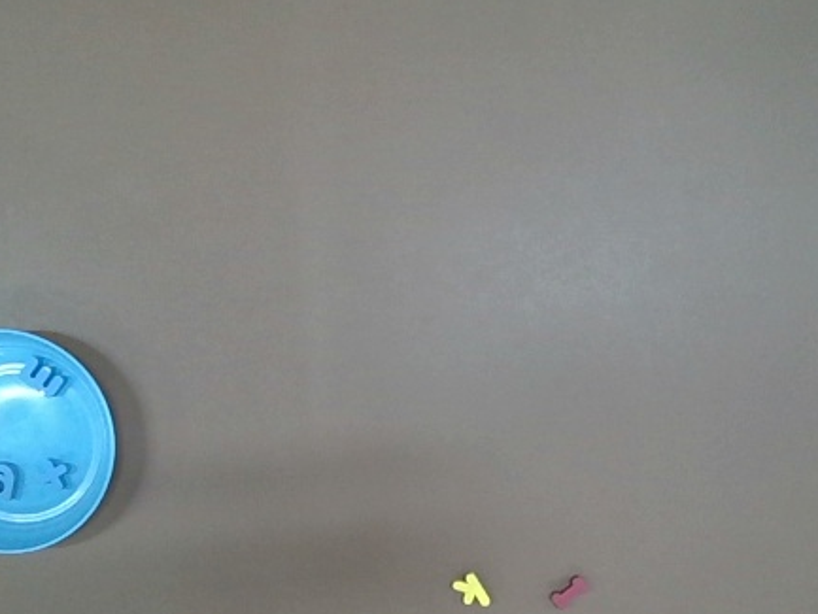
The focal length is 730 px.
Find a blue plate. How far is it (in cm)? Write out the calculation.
Position in the image: (2, 429)
Edge pixels: (3, 331), (3, 552)
Size in the image = 552 − 331 = 221 px
Physical size ≈ 19.5 cm
Distance from the camera = focal length × physical size ÷ size in the image = 730 × 19.5 ÷ 221 = 64.4 cm
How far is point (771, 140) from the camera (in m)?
0.623
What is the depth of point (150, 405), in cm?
65.4
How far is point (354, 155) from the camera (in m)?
0.632
